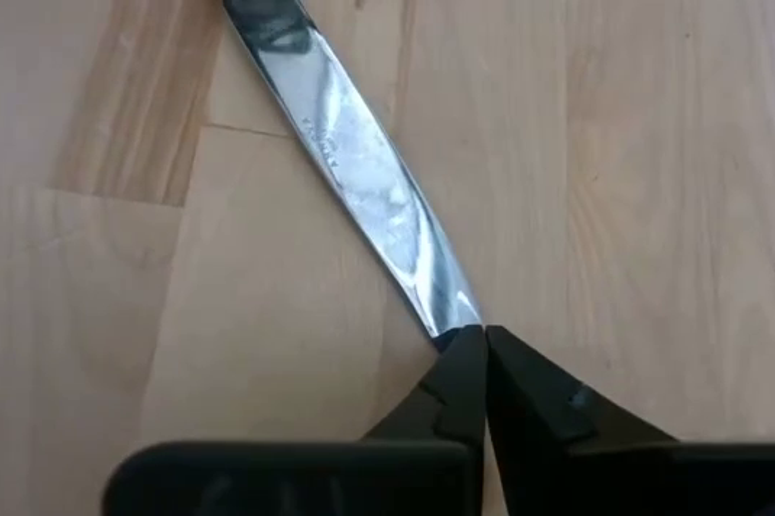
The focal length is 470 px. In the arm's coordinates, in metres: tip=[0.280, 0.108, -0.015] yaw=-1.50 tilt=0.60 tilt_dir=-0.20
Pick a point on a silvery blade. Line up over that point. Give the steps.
Silvery blade: pixel (351, 150)
Where the gripper would land: (480, 341)
Offset right in the picture ≈ -0.031 m
Offset up in the picture ≈ 0.043 m
Picture right, in the arm's axes = (cos(yaw), sin(yaw)) = (cos(-1.50), sin(-1.50)) = (0.071, -0.997)
Picture up, in the arm's axes = (-sin(yaw), cos(yaw)) = (0.997, 0.071)
Move = offset right × picture right + offset up × picture up = -0.031 × (0.071, -0.997) + 0.043 × (0.997, 0.071) = (0.041, 0.034) m
Target = tip + move = (0.280, 0.108) + (0.041, 0.034) = (0.321, 0.142) m
Length of the move = √(0.041² + 0.034²) = 0.053 m
Already lined up (within 0.02 m)? 0.053 ≥ 0.02, so no
